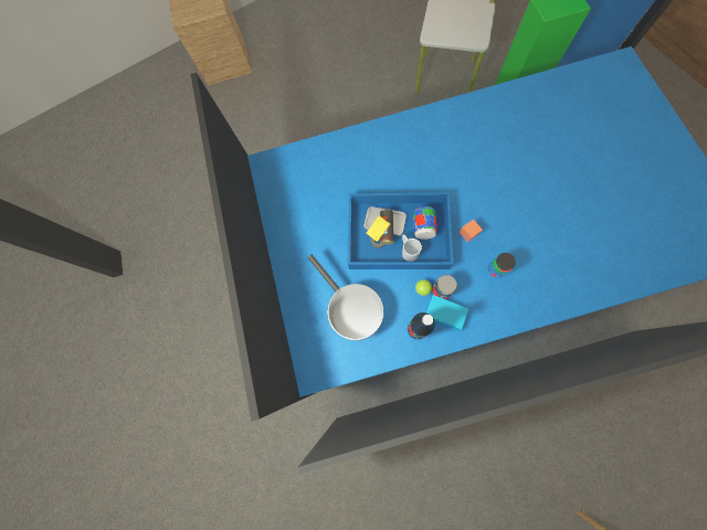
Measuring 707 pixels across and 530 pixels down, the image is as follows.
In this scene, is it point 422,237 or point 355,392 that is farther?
point 355,392

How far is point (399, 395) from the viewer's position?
208.0 cm

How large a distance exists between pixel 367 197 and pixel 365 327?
525 millimetres

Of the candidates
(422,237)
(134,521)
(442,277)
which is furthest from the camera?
(134,521)

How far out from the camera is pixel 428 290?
4.262 ft

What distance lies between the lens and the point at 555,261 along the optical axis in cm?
134.7

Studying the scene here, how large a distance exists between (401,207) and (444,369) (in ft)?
3.776

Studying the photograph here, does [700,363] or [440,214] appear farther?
[700,363]

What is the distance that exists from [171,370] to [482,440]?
1.952 m

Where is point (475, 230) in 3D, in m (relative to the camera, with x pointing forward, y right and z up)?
(1.347, 0.477, 0.136)

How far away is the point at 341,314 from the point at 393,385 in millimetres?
974

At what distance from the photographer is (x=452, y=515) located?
1.893 m

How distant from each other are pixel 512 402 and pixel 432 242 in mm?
637

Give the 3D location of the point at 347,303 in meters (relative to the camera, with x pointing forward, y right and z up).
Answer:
(1.355, -0.024, -0.150)

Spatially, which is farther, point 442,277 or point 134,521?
point 134,521

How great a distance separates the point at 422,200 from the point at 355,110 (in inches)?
61.92

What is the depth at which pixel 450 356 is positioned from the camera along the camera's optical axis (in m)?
2.123

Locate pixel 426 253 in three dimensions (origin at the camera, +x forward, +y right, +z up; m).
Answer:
(1.389, 0.296, 0.047)

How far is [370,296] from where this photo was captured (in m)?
1.356

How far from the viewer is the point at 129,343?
2.288 meters

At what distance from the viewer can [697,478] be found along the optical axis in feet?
6.099

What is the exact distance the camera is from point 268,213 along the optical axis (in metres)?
1.492

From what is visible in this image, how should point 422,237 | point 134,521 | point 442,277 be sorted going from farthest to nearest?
point 134,521 → point 422,237 → point 442,277
